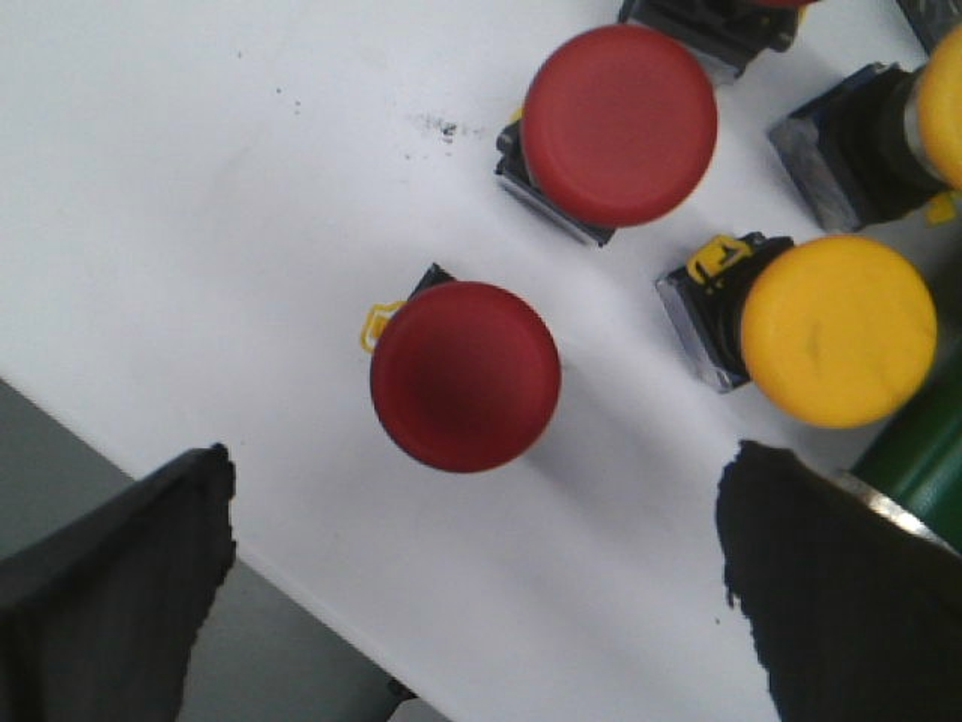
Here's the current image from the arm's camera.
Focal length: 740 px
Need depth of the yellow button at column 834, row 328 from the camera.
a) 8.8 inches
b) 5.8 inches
b)
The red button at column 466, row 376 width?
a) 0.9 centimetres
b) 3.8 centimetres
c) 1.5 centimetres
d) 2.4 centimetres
b)
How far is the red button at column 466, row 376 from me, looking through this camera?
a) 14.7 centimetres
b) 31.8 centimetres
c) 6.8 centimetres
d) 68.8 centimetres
a)
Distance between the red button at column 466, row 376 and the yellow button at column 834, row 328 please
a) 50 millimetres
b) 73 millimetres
b)
